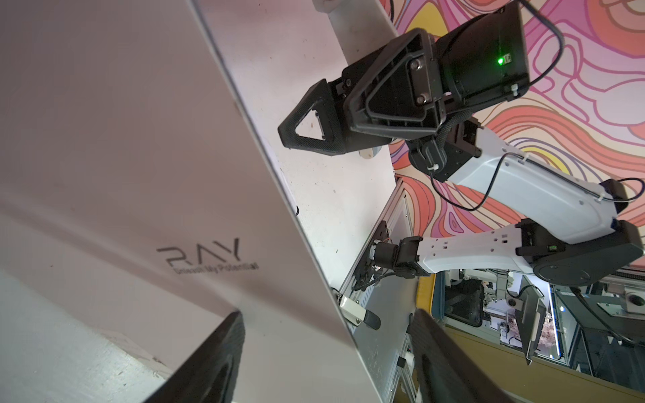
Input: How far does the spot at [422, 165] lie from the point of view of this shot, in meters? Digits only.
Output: 0.299
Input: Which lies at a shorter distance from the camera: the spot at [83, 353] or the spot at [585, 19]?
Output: spot at [83, 353]
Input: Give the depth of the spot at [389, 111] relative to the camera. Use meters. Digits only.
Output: 0.175
